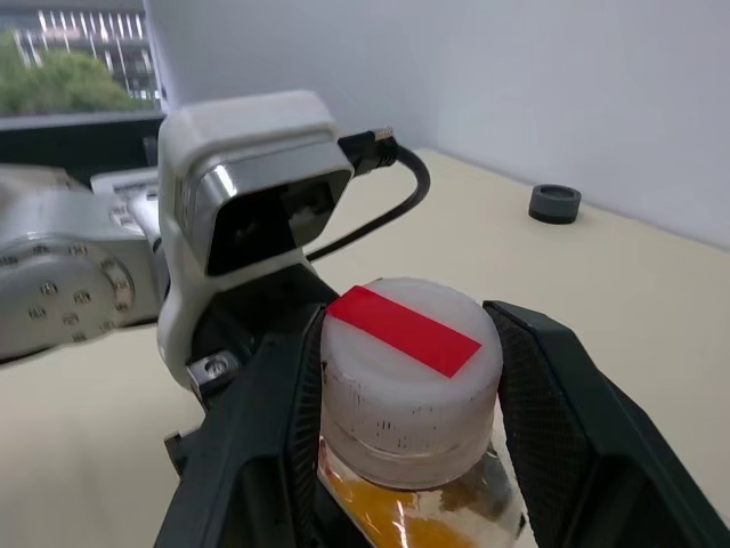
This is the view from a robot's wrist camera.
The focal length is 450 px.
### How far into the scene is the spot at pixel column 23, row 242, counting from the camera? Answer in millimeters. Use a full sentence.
The estimated depth of the spot at pixel column 23, row 242 from the camera is 163 mm.

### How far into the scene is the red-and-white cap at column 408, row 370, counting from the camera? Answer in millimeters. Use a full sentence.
The estimated depth of the red-and-white cap at column 408, row 370 from the camera is 86 mm.

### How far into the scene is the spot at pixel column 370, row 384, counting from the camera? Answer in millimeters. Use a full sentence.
The estimated depth of the spot at pixel column 370, row 384 from the camera is 84 mm.

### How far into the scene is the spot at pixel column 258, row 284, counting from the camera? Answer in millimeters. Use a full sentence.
The estimated depth of the spot at pixel column 258, row 284 from the camera is 157 mm.

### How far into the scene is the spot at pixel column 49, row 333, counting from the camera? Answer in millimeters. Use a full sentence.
The estimated depth of the spot at pixel column 49, row 333 from the camera is 181 mm.

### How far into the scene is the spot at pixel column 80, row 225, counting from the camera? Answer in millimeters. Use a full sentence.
The estimated depth of the spot at pixel column 80, row 225 from the camera is 175 mm.

